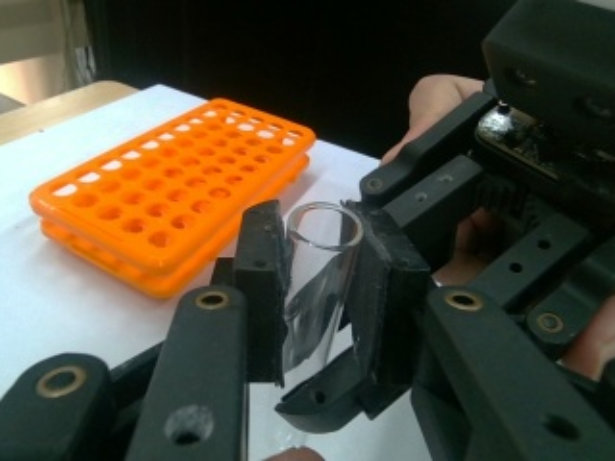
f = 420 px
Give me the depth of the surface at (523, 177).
Estimated at 0.129 meters.
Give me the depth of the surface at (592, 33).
Estimated at 0.094 meters.
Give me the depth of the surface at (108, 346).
Estimated at 0.248 meters.
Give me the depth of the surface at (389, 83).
Estimated at 1.028 meters.
